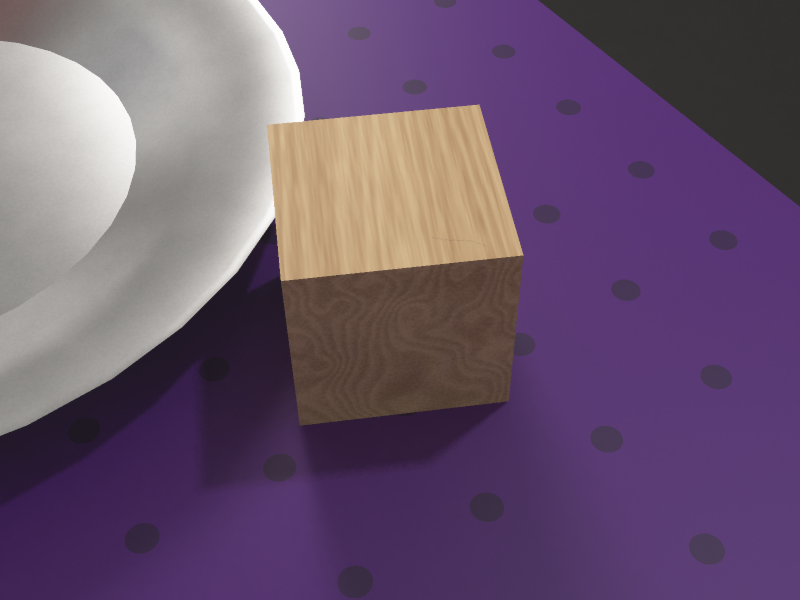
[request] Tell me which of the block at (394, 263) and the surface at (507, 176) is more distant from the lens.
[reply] the surface at (507, 176)
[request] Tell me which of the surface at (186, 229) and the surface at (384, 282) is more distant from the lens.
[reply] the surface at (186, 229)
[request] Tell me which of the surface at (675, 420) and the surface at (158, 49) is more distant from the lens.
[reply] the surface at (158, 49)
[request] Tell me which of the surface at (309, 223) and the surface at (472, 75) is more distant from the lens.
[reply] the surface at (472, 75)
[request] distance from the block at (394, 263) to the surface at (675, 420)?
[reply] 8.8cm
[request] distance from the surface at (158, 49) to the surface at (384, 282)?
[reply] 16.6cm
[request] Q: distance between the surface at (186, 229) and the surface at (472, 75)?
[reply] 12.1cm
